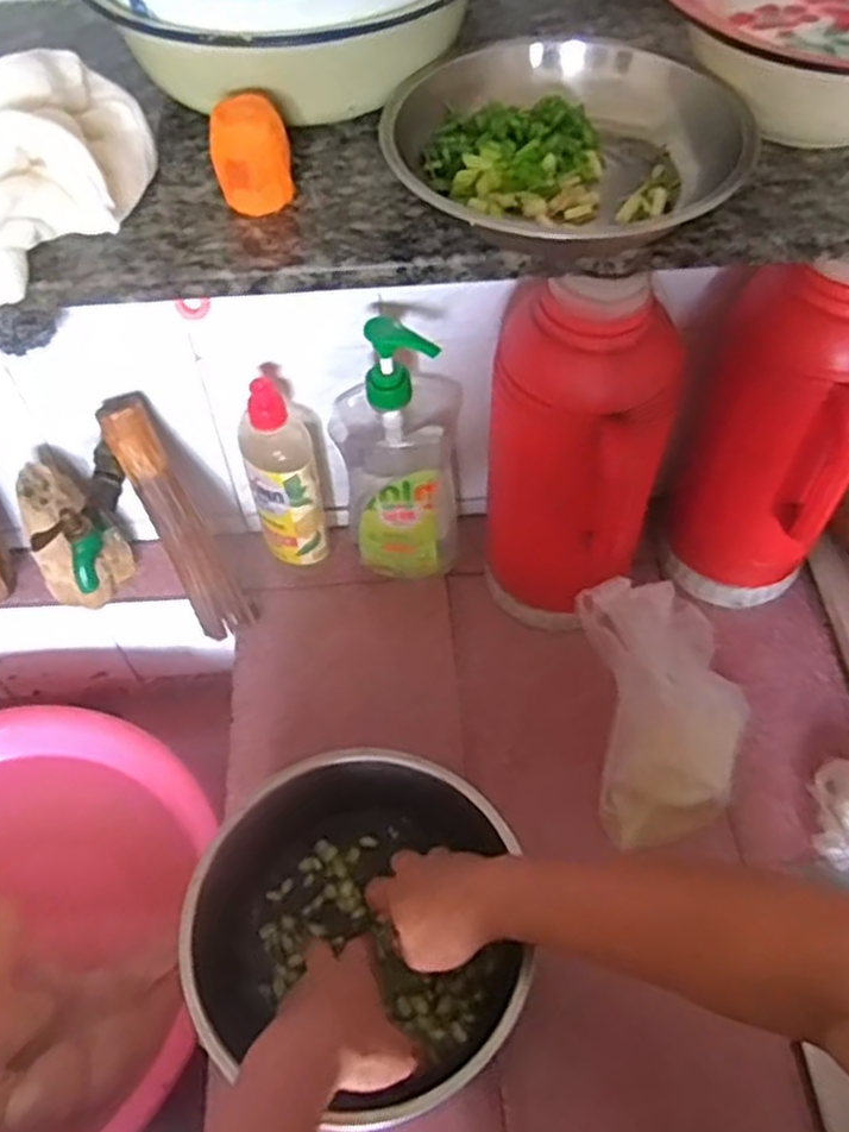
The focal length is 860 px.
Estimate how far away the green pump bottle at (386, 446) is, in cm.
74.2
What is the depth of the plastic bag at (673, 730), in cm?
65.0
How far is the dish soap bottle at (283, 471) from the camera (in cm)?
76.0
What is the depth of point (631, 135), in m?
0.391
